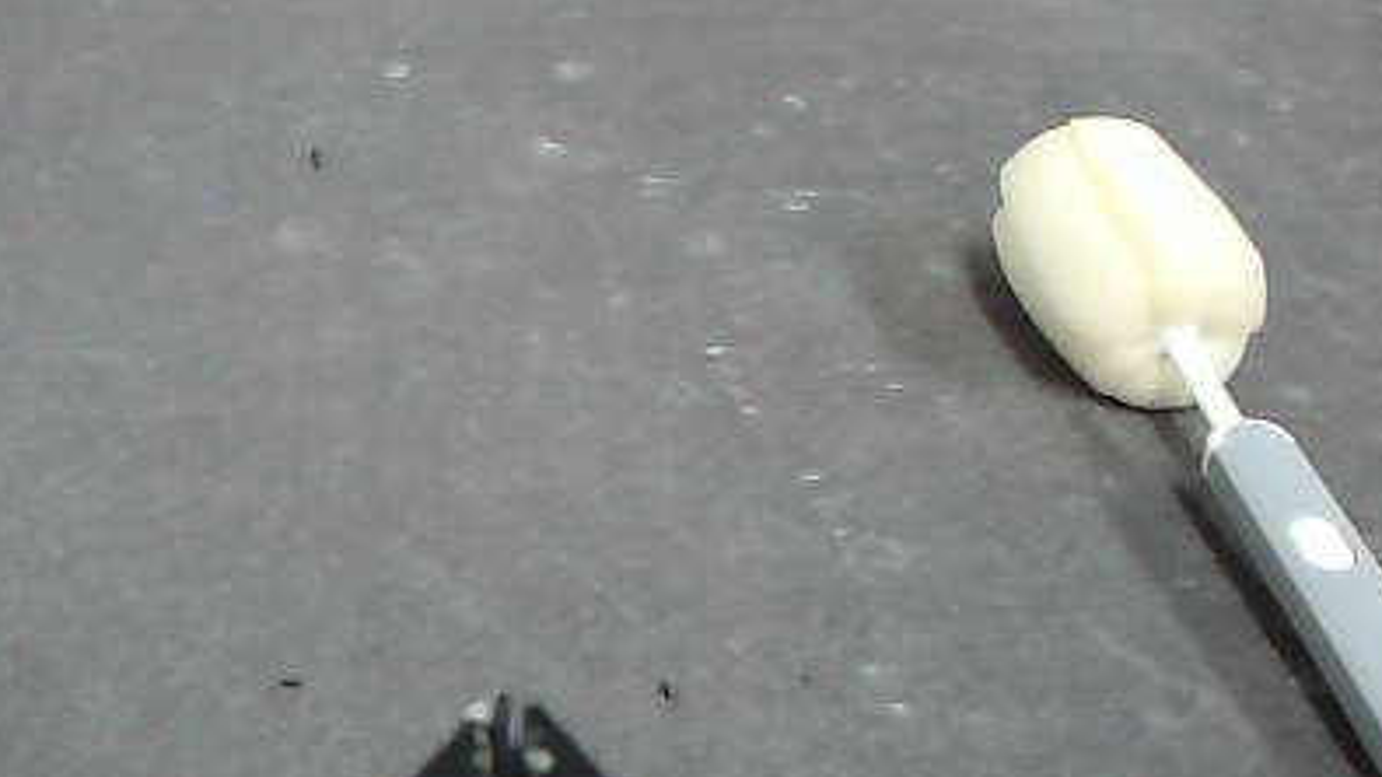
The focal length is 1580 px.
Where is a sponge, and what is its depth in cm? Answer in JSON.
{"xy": [1117, 246], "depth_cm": 39.1}
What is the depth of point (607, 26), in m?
0.624
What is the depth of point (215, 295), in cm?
43.3
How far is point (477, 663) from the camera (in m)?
0.314
